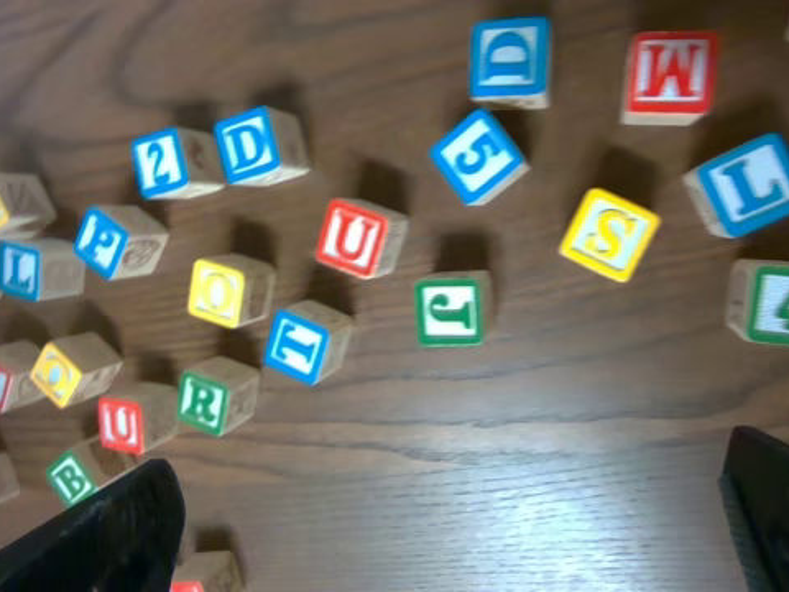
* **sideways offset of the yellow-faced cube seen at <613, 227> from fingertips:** right by 2.8 in
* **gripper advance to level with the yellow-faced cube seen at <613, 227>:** 5.3 in
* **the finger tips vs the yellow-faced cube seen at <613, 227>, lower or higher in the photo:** lower
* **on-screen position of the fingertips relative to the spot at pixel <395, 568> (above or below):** above
